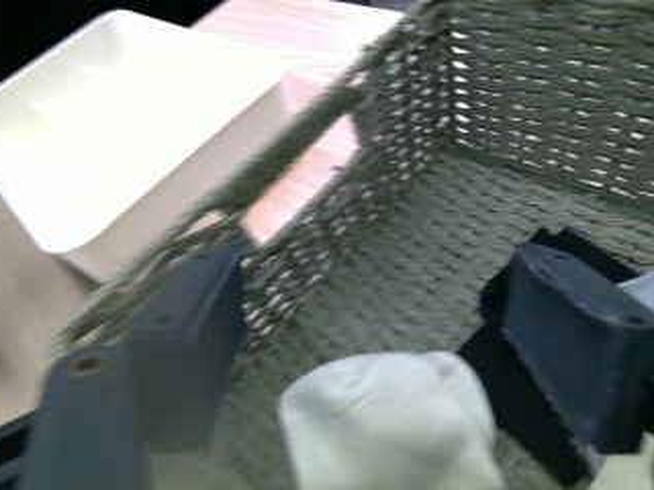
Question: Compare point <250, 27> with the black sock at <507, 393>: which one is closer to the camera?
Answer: the black sock at <507, 393>

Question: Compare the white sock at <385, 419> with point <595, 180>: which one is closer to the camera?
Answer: the white sock at <385, 419>

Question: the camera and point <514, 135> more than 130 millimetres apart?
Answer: yes

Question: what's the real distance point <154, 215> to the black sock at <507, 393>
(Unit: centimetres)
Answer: 22.6 centimetres

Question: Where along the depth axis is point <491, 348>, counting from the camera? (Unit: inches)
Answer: 8.7 inches

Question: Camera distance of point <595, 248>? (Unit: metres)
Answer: 0.233 metres

